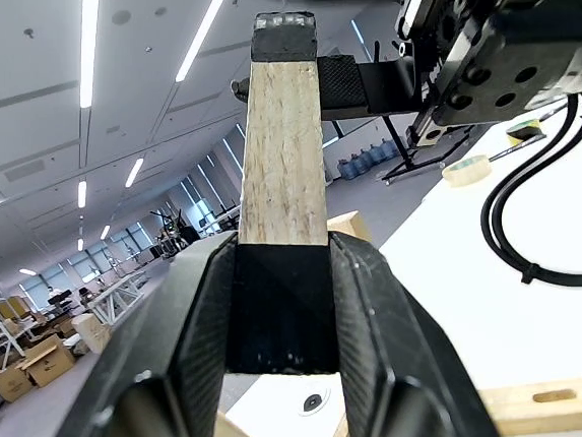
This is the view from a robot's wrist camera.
The camera sees pixel (482, 98) at a depth of 13 cm.
distance from pixel (431, 199) to pixel (256, 115) is roughly 87 cm
The distance from the camera to pixel (269, 38) comes out to 13 cm.
The range from the camera to pixel (256, 115) is 11 cm.
Measured in 3D, the distance from pixel (269, 38) to pixel (528, 334) is 41 cm.
Of pixel (431, 199) and pixel (528, 334), the one in front from the camera's view is pixel (528, 334).
Relative to the camera, pixel (271, 367) sits at a depth of 8 cm.
